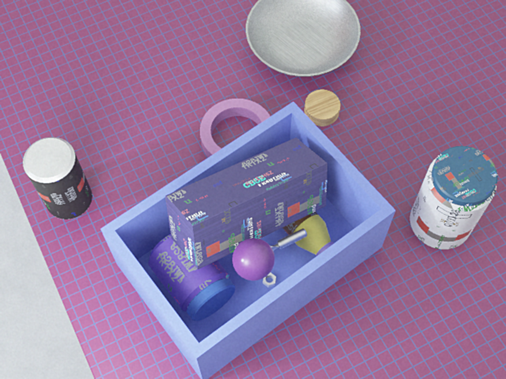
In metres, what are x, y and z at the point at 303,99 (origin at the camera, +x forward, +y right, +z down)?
(1.154, 0.077, -0.135)

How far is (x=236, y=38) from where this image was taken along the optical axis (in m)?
1.206

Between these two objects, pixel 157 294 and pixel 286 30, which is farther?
pixel 286 30

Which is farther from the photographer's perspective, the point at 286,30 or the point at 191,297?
the point at 286,30

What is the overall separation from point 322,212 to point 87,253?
0.328 m

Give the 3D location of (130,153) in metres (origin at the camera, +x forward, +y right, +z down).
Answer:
(1.115, -0.178, -0.052)

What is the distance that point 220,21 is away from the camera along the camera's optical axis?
4.007 feet

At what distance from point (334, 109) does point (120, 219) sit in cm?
37.0

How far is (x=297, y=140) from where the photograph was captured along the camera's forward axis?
0.995 m

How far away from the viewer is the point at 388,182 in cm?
109.1

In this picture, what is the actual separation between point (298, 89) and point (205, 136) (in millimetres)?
169

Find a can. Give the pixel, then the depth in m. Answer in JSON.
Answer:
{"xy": [58, 178], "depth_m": 0.963}

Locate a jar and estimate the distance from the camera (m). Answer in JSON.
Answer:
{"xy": [453, 197], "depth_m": 0.916}

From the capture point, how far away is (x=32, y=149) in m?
0.979

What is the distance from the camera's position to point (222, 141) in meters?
1.123

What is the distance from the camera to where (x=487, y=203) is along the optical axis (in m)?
0.933

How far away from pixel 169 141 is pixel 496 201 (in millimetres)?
475

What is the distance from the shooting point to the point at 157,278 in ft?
3.366

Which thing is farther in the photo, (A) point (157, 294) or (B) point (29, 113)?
(B) point (29, 113)
